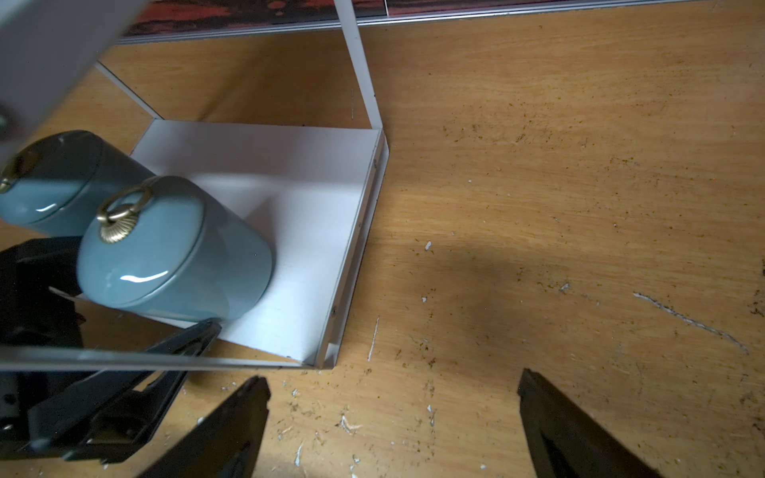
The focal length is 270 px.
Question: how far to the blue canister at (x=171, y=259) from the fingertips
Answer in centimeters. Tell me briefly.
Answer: It's 12.9 centimetres.

